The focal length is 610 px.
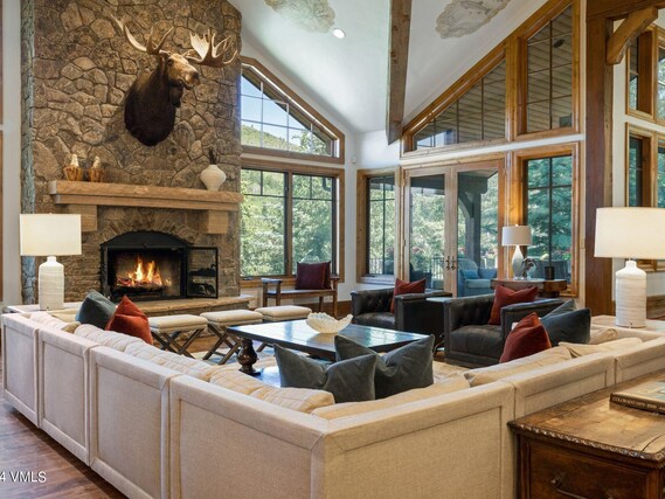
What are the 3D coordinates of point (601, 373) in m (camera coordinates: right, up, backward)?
(1.17, -0.54, -2.65)

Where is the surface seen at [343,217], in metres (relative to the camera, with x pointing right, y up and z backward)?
(0.17, 0.51, -9.77)

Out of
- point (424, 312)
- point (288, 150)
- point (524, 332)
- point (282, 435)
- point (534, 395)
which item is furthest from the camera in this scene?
point (288, 150)

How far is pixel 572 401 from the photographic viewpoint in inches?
95.9

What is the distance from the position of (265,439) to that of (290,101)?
782 centimetres

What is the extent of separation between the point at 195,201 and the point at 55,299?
293 centimetres

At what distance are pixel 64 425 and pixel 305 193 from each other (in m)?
6.44

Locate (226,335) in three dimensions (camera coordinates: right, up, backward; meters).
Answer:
(-1.04, -0.85, -5.97)

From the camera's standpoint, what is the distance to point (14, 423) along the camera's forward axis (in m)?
3.96

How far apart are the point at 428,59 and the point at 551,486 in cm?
675

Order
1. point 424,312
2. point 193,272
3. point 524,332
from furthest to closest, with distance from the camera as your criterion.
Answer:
point 193,272 → point 424,312 → point 524,332

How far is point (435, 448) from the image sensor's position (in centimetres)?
193

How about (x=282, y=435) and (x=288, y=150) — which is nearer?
(x=282, y=435)

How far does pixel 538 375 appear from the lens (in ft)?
7.65

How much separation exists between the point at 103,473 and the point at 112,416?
30 cm

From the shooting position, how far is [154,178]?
7128 mm

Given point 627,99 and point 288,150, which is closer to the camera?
point 627,99

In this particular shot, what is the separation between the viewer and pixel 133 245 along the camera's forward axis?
7.02 meters

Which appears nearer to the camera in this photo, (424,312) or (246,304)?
(424,312)

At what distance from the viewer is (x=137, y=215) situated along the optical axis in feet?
23.0

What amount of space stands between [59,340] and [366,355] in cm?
205

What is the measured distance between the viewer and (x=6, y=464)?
3.27 meters

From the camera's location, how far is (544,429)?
6.87 feet
